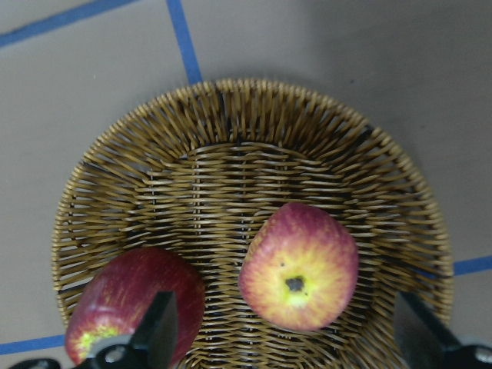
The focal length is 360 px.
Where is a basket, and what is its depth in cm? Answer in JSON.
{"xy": [187, 176], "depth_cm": 24.1}
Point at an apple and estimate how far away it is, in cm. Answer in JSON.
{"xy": [300, 269], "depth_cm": 18.2}
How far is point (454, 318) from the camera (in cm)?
24.8
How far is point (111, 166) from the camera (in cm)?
22.4
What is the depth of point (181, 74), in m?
0.239
